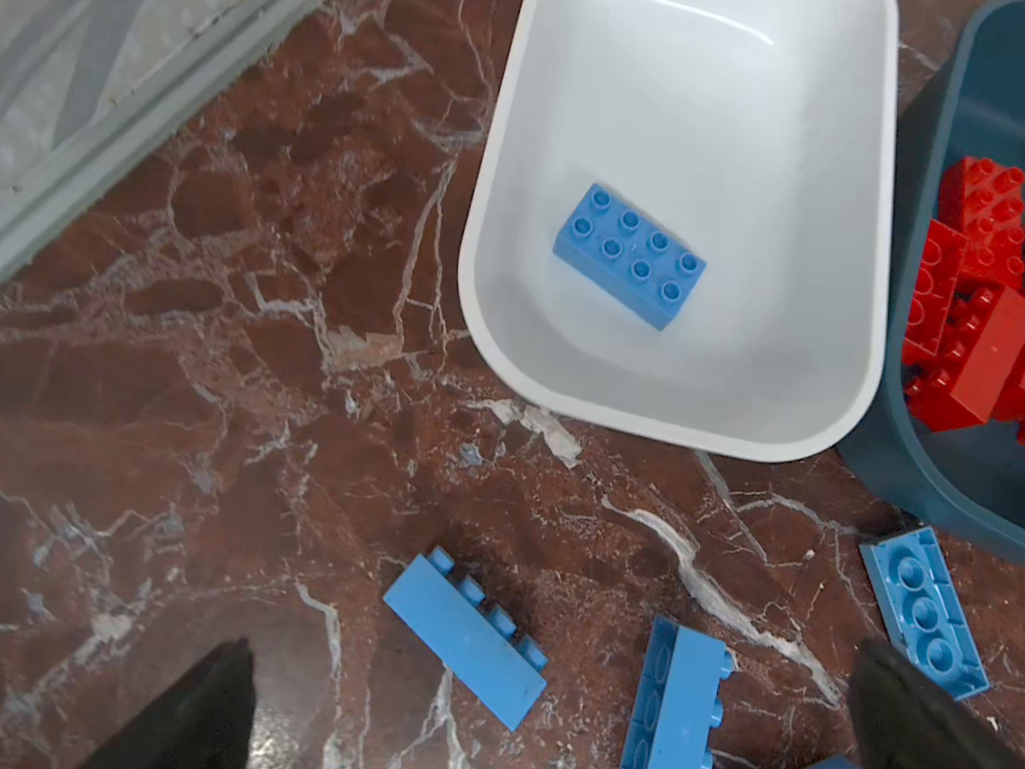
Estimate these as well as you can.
Prompt: Is the blue brick seen at (614, 246) narrow enough for the fingers, given they open to 2 cm?
Response: No

Prompt: Take the white tub seen at (704, 56) as the reference point: in the frame, is the blue brick seen at (614, 246) up or down from it?
Response: down

